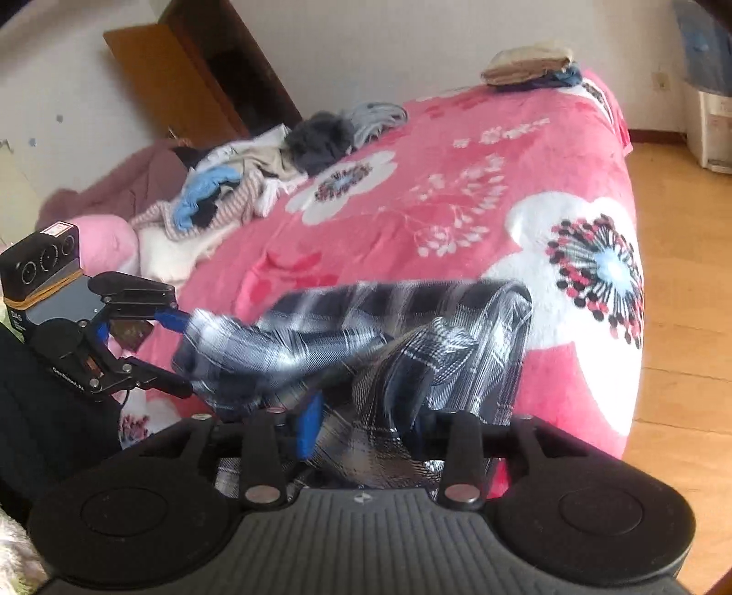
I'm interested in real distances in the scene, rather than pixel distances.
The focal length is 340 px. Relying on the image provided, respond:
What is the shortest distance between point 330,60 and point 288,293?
1868 millimetres

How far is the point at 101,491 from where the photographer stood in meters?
0.043

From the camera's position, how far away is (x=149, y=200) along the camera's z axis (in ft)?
2.596

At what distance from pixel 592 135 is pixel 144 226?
2.814 ft

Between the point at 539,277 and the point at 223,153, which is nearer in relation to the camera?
the point at 539,277

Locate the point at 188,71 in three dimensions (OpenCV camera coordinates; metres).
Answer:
(-1.318, -1.797, 1.828)

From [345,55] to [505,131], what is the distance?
1560 mm

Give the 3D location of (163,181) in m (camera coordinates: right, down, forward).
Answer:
(-0.597, -0.386, 0.831)

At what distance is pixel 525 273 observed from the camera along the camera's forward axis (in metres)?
0.263

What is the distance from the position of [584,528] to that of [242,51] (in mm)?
2628

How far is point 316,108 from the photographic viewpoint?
1902 millimetres

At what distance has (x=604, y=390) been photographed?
18.9 cm

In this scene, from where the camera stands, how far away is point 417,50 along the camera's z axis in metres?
1.306

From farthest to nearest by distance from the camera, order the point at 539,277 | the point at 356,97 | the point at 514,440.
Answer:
the point at 356,97 > the point at 539,277 > the point at 514,440

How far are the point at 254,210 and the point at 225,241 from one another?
8.9cm

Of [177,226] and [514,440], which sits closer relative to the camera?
[514,440]

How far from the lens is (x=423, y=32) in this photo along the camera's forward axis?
1.207m

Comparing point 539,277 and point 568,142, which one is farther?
point 568,142

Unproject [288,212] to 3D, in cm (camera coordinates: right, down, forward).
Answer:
(-14.6, -18.9, 61.8)

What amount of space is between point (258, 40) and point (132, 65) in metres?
0.888

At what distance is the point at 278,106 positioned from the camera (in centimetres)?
203.9

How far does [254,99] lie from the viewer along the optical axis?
6.777ft

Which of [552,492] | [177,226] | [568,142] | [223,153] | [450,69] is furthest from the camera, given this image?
[450,69]
